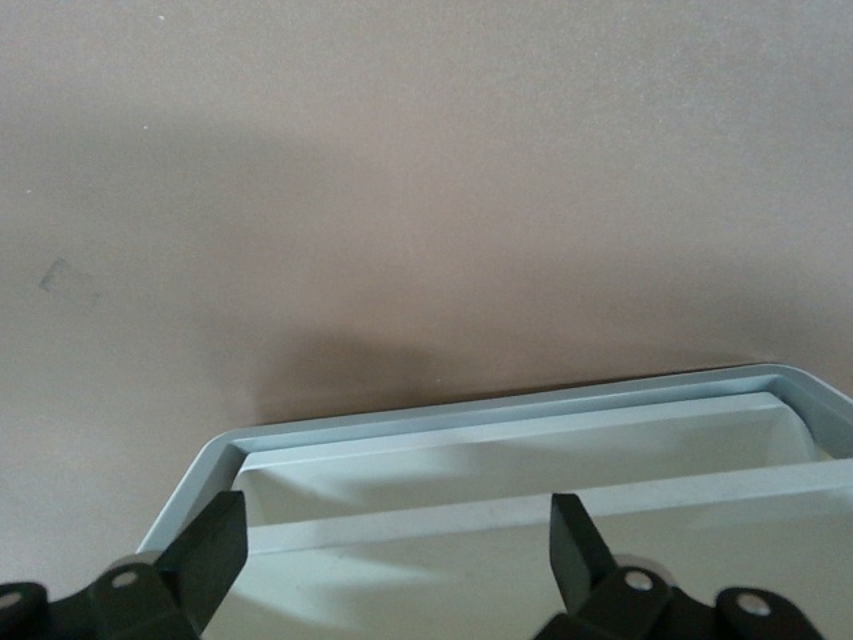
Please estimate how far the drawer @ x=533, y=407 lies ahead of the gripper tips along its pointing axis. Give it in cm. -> 7.9 centimetres
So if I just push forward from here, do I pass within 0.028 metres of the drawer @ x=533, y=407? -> no
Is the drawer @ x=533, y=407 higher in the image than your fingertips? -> yes
